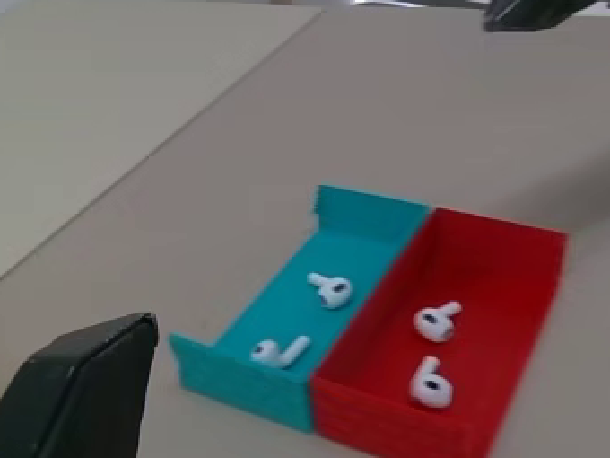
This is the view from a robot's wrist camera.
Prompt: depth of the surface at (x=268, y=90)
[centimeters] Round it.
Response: 63

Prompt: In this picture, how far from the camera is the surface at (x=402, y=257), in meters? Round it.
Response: 0.35

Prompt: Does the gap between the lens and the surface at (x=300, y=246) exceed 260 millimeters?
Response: yes

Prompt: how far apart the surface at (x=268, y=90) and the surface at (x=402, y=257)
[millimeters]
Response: 318

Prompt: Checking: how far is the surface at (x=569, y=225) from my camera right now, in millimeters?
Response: 405

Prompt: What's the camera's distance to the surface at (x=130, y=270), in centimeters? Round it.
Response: 42

